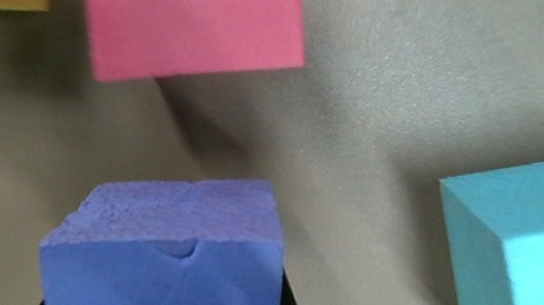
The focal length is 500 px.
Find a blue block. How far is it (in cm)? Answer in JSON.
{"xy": [163, 272], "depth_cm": 11.6}
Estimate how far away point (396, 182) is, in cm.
19.1
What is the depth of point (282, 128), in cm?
19.4
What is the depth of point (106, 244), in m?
0.116
